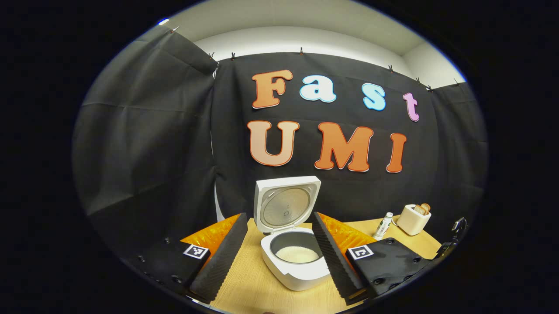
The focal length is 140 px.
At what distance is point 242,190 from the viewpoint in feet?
3.162

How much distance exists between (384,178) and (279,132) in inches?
30.95

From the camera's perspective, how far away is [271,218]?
43.5cm

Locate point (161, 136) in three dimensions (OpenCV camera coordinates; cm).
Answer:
(-56.7, -12.3, 47.8)

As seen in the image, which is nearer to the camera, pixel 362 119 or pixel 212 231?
pixel 212 231

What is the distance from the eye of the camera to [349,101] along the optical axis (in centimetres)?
73.4

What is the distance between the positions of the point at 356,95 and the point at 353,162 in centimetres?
49.8

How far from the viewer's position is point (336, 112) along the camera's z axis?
757mm

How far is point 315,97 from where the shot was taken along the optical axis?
768 millimetres

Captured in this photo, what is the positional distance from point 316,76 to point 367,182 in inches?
33.72

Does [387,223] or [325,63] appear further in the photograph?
[325,63]

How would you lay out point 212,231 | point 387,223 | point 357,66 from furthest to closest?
point 357,66
point 387,223
point 212,231

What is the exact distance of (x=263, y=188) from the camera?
373 millimetres

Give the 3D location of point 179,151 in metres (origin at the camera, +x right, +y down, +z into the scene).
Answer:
(-0.542, -0.045, 0.609)

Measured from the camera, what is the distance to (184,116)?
62.3cm

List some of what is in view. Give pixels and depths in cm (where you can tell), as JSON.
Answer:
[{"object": "counter", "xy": [253, 292]}, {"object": "rice cooker", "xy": [293, 257], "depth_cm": 40.4}]

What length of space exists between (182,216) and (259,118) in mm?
816

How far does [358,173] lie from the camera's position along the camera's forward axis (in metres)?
0.771
